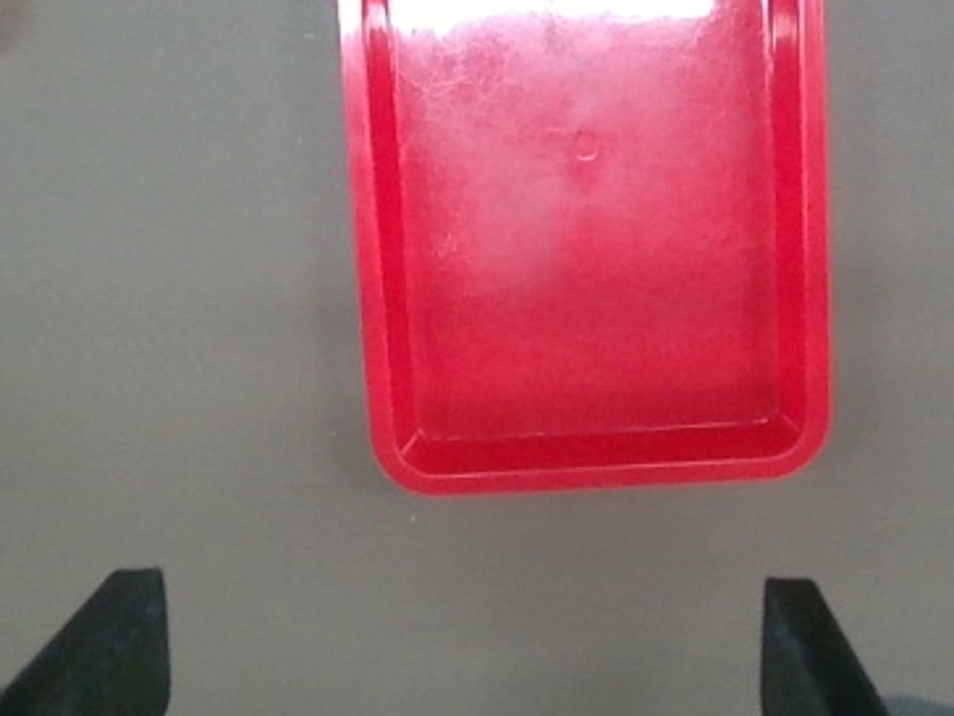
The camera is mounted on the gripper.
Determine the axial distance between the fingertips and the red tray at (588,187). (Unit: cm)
43.3 cm
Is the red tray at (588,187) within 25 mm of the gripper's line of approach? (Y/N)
N
